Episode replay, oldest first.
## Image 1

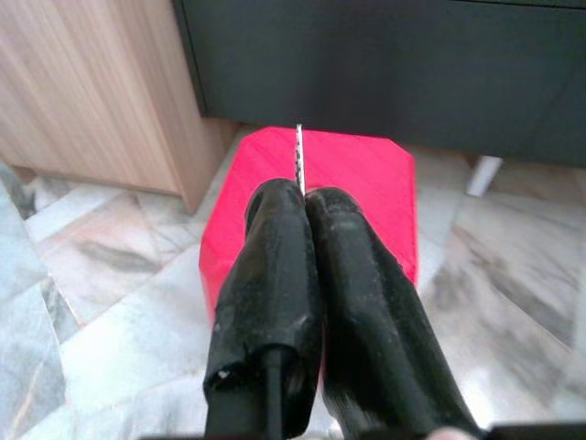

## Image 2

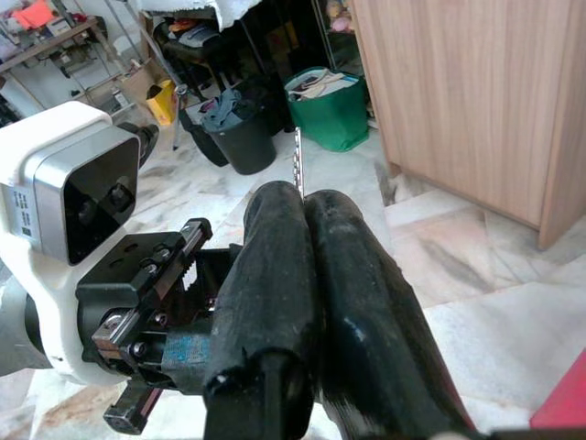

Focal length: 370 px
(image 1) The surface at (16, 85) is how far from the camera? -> 31.0 inches
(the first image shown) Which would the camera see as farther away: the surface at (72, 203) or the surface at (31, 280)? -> the surface at (72, 203)
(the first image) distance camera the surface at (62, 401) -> 28.8 inches
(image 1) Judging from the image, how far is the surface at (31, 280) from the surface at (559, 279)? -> 50.9 inches
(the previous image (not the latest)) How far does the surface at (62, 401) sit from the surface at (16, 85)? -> 26.3 inches
